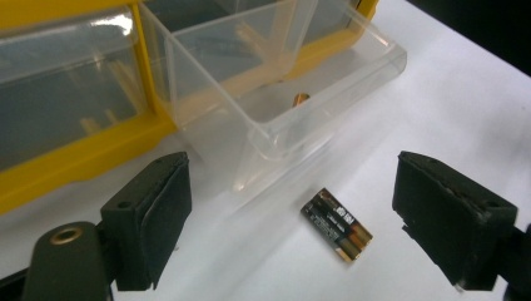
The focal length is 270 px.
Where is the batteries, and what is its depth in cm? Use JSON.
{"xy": [338, 233], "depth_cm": 19.0}
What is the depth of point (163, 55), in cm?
14.1
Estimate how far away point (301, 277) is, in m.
0.179
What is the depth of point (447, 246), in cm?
7.2
